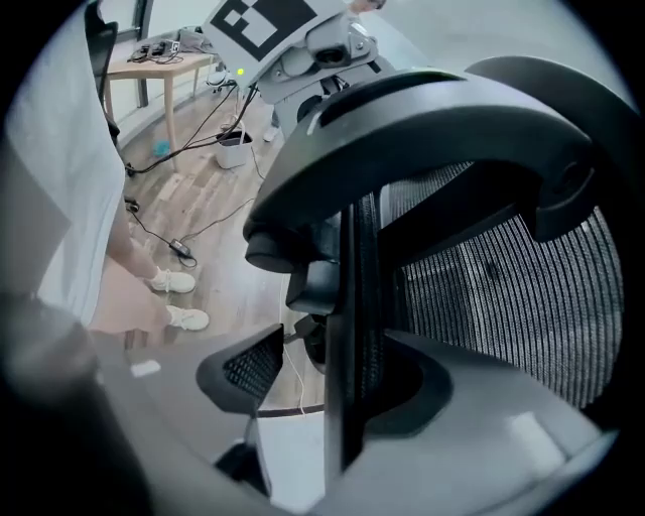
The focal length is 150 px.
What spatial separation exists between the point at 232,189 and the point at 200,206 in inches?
11.30

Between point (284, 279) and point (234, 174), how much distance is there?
39.21 inches

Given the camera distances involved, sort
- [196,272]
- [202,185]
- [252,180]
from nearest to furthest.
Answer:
[196,272] → [202,185] → [252,180]

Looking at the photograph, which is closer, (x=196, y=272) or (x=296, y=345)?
(x=196, y=272)

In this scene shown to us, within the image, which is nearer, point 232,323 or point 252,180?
point 232,323

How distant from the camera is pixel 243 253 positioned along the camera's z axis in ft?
3.171

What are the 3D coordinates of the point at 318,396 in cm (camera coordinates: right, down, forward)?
(-3.5, 105.4, 89.2)

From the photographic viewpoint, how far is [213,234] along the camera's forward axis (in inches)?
35.14

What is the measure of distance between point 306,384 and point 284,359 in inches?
10.54

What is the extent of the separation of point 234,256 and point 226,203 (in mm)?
437

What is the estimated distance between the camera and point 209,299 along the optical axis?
2.509 feet

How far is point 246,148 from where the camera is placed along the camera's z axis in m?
1.027

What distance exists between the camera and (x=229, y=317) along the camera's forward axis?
0.794 metres

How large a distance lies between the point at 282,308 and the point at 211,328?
468mm

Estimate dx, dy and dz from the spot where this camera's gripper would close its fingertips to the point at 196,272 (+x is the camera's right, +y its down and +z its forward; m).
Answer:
(-0.777, 0.051, 0.662)

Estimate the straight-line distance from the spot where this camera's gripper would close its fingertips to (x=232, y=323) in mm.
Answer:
946

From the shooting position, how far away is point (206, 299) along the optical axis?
755mm

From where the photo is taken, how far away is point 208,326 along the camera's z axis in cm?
71.7

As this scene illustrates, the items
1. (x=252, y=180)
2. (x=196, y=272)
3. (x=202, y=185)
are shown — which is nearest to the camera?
(x=196, y=272)

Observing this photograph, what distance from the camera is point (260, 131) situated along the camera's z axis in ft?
4.624

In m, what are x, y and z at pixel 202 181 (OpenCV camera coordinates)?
(-0.957, -0.582, 0.936)

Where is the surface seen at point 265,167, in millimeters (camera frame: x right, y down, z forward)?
(-557, -845, 1287)

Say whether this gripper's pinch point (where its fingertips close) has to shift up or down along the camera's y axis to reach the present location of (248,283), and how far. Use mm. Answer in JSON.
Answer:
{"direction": "down", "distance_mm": 130}

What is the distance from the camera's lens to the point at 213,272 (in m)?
0.825

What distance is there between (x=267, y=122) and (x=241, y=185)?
1219 mm
